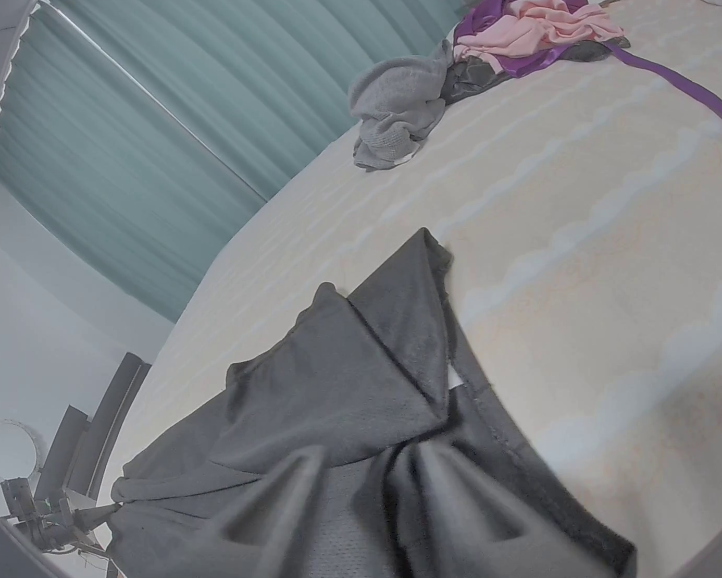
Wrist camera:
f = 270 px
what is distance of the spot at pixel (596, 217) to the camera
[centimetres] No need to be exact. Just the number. 11
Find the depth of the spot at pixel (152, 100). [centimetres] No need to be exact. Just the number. 120
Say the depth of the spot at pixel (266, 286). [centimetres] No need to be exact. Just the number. 38
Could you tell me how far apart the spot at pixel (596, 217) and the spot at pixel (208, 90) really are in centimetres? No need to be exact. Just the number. 184
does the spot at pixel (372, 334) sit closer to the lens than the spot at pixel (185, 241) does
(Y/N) Y
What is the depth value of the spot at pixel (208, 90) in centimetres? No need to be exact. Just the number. 122
